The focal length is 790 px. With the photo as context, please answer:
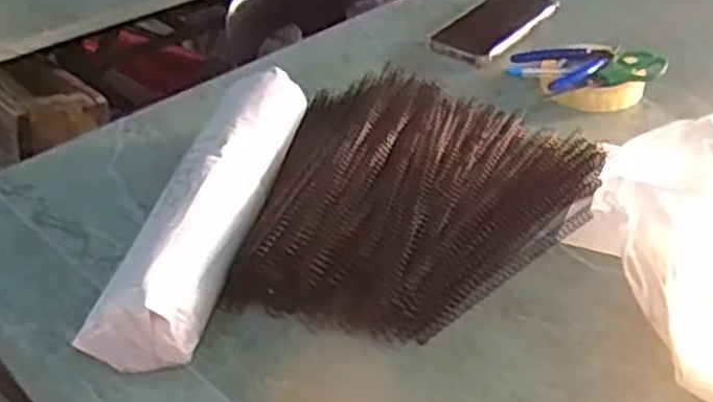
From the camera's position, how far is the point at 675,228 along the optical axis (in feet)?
1.66

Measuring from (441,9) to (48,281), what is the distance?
1.808ft

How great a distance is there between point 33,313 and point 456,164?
13.16 inches

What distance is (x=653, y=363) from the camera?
52.4 centimetres

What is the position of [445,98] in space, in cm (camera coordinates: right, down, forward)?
(8.7, -9.3, 74.1)

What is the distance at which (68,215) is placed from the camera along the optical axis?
72.4cm

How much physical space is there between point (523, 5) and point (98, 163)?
1.697 ft

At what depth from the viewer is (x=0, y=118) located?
4.302 ft

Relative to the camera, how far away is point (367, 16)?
3.239ft

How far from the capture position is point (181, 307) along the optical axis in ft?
1.78

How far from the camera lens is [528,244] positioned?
62.5 centimetres

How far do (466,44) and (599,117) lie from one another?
0.20 meters

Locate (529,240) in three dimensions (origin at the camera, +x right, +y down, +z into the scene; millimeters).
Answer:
(142, 32, 627)

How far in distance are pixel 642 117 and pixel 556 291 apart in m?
0.28

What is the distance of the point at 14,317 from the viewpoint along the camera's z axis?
0.62 m

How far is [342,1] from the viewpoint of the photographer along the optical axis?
4.105ft

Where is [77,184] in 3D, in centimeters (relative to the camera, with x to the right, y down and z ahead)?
(-23.6, -1.0, 76.0)

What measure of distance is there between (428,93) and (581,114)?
16.3 centimetres
